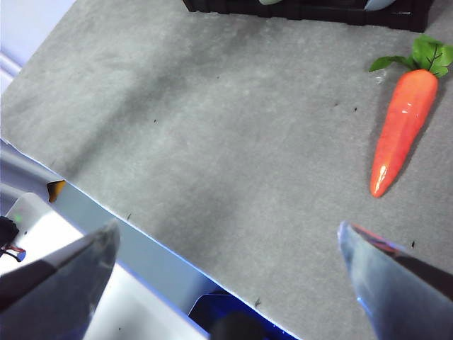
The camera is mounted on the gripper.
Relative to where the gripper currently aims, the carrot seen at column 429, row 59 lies twenty-one centimetres right and six centimetres up.
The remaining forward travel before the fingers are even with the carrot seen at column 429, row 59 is twenty-five centimetres.
